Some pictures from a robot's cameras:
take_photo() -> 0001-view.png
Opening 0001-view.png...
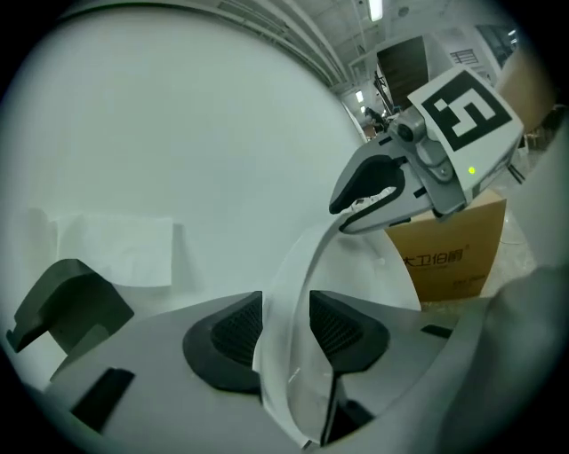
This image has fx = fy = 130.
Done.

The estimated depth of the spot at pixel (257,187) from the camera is 30.2 cm.
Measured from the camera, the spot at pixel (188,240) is 18.7 cm away.
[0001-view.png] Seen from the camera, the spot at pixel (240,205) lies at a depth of 26.4 cm.
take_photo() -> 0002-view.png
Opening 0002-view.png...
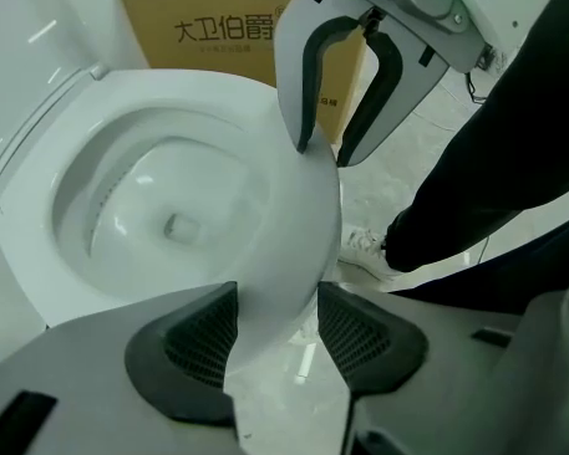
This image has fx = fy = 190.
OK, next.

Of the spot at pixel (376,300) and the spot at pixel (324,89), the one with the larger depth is the spot at pixel (324,89).
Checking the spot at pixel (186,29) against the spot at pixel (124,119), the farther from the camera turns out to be the spot at pixel (186,29).
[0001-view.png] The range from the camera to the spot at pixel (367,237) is 23.0 cm.
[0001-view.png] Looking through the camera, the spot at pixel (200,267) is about 19.2 cm away.
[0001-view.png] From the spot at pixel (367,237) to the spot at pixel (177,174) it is 35.9 cm.
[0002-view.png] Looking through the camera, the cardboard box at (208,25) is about 32.3 cm away.
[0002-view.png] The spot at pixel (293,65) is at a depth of 8.5 cm.
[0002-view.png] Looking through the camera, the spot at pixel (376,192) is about 64.8 cm away.
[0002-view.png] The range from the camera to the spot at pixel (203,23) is 31.5 cm.
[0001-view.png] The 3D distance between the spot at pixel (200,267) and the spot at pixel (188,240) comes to 4.7 cm.
